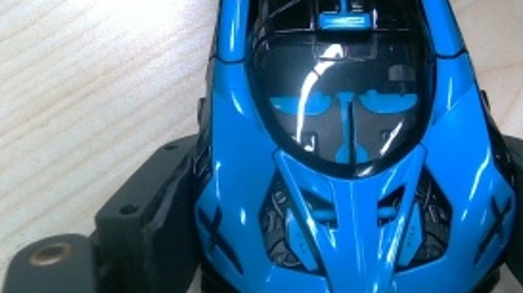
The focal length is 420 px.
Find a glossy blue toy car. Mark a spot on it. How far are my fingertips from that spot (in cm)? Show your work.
Where the fingertips would meet: pixel (342, 164), depth: about 11.4 cm
Glossy blue toy car: pixel (355, 211), depth: about 7.5 cm
Ahead = object depth - fingertip depth = 7.5 - 11.4 = -3.9 cm
Right of the fingertips: about -0.1 cm
Down from the fingertips: about 0.6 cm
Straight-line distance = sqrt(ahead^2 + right^2 + down^2) = sqrt((-3.9)^2 + (-0.1)^2 + 0.6^2) = 3.9 cm
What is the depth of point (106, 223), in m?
0.063
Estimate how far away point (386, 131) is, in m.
0.082
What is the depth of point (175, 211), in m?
0.072
